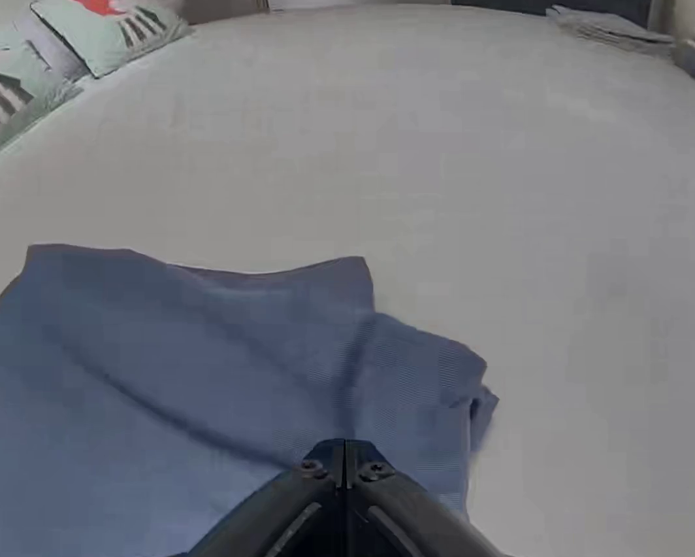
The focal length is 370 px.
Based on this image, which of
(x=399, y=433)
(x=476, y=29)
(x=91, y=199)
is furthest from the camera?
(x=476, y=29)

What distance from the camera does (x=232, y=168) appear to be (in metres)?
0.276

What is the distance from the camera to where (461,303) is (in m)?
0.170

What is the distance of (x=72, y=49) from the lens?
723mm

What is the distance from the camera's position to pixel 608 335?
14.8 cm

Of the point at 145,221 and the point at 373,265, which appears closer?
the point at 373,265

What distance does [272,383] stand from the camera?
0.491 ft

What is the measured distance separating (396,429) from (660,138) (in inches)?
15.96

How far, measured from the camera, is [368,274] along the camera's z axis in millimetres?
185

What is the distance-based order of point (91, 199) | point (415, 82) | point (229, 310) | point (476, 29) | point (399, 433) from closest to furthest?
point (399, 433) → point (229, 310) → point (91, 199) → point (415, 82) → point (476, 29)

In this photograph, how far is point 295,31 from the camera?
0.701 metres

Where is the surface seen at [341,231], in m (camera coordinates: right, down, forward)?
(-0.003, -0.027, 0.210)

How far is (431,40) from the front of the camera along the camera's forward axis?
1.775 ft

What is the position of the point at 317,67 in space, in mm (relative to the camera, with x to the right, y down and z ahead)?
(-42, -286, 452)

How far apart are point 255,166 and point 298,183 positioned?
4.9 cm

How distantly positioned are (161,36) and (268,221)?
43.55 inches

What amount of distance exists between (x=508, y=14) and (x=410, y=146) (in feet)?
3.205

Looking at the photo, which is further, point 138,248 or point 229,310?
point 138,248

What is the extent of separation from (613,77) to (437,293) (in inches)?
21.52

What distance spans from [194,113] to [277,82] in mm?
114

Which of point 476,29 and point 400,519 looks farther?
point 476,29

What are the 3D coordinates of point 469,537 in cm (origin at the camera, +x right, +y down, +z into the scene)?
(2.4, 5.1, 5.9)

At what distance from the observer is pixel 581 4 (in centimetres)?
175.5
